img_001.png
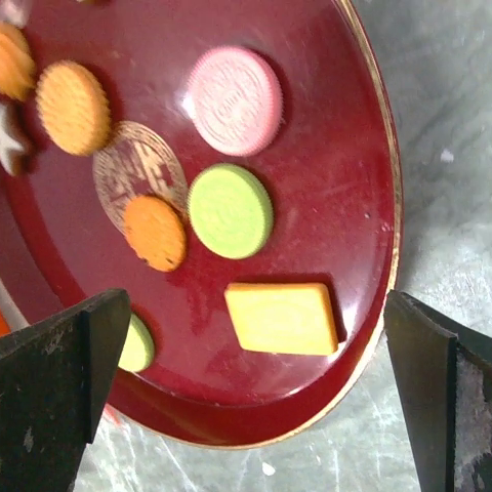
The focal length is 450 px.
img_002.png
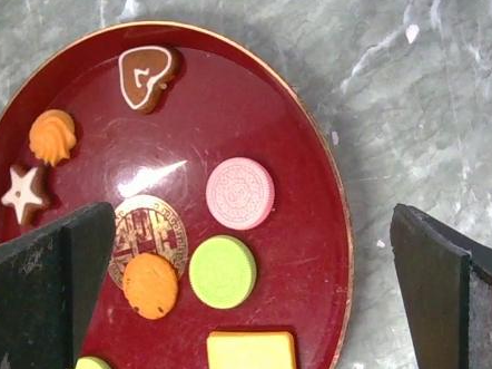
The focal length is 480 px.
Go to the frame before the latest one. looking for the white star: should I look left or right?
Left
